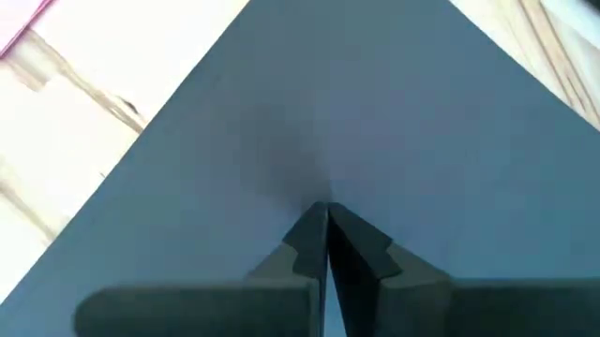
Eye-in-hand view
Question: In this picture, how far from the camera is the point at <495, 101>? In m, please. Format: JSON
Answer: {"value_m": 0.111}

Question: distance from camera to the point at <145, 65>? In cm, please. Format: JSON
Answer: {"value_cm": 11.2}

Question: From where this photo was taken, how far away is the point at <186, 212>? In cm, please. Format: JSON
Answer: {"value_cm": 11.6}

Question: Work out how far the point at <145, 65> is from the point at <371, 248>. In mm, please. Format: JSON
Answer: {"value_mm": 103}

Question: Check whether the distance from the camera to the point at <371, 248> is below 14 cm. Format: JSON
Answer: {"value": true}

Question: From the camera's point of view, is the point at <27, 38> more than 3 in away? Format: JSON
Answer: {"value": true}

